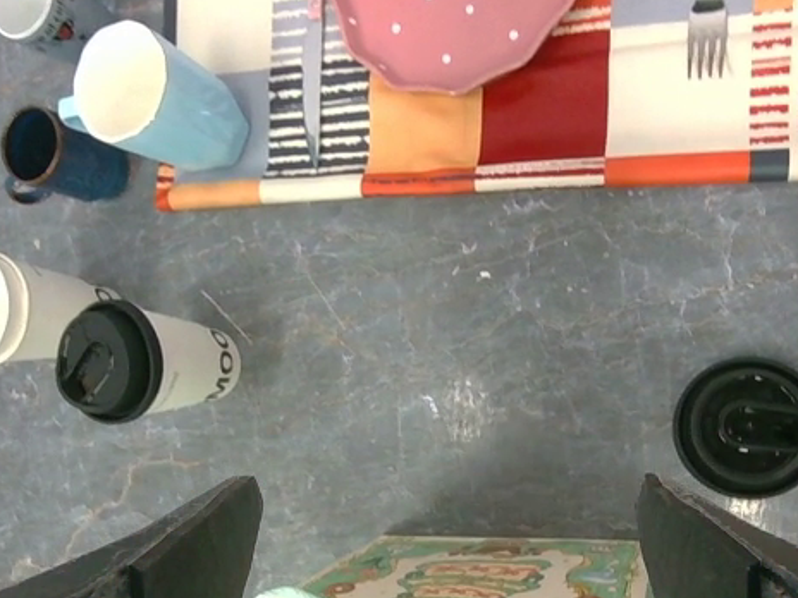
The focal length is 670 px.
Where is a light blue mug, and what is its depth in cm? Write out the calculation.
Pixel: (143, 100)
Endpoints: (138, 153), (183, 54)
Span in the image = √((183 - 138)² + (153 - 54)²) = 109 px
True span ≈ 7.6 cm
Distance = focal length · true span / span in the image = 670 · 7.6 / 109 = 46.7 cm
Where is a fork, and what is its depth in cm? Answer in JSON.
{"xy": [709, 11], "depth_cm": 44.7}
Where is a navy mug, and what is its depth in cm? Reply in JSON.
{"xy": [52, 157], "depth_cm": 57.8}
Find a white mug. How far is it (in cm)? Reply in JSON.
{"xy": [52, 16], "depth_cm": 52.3}
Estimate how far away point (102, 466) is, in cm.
62.5
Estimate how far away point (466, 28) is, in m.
0.49
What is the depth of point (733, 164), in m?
0.44
